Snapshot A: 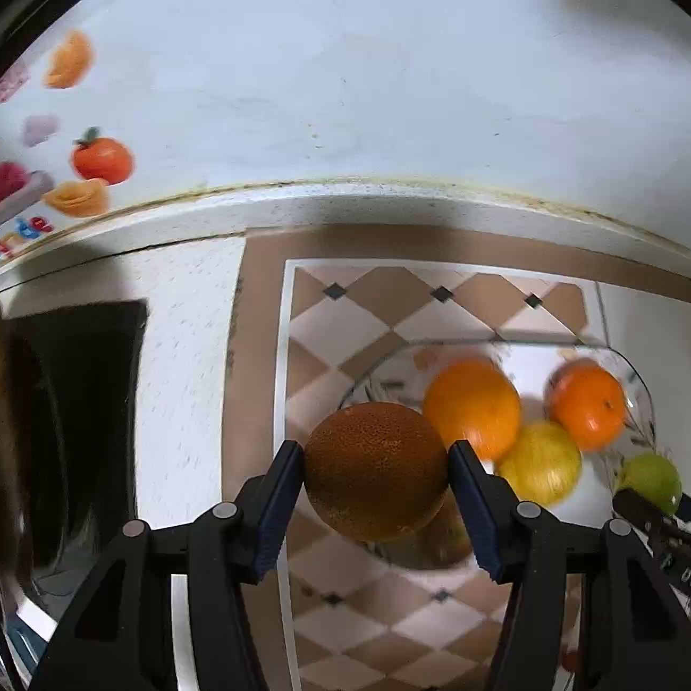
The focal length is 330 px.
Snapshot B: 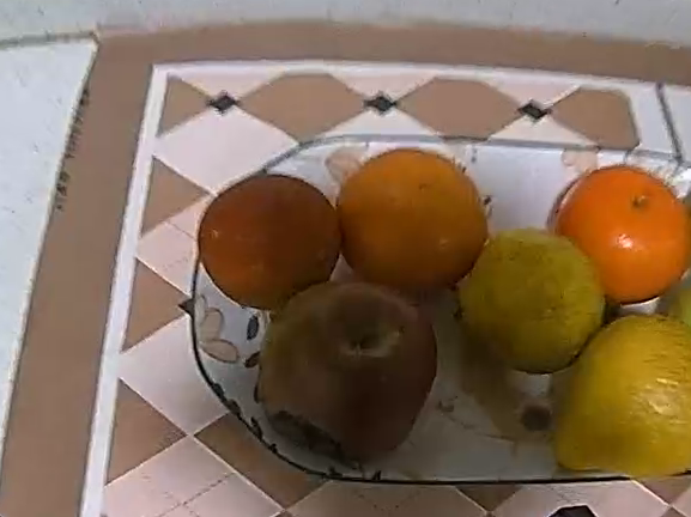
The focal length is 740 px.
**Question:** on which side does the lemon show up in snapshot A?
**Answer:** Right.

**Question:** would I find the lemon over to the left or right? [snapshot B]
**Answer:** Right.

